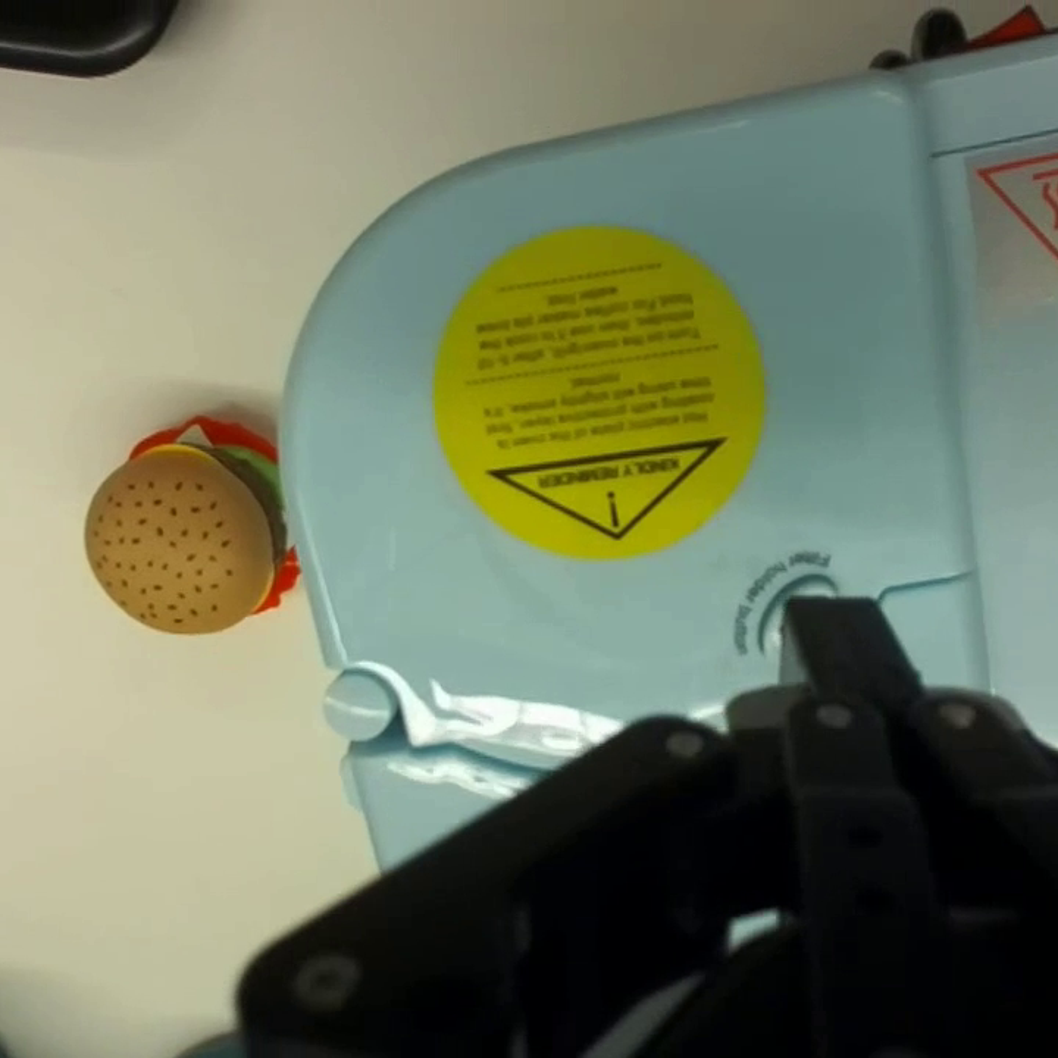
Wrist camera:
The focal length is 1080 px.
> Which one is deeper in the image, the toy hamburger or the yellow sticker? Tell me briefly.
The toy hamburger, I'd say.
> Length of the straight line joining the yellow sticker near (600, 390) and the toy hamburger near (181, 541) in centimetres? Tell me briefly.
Estimated: 22 centimetres.
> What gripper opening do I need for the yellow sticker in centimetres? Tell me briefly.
I'd estimate 7 centimetres.
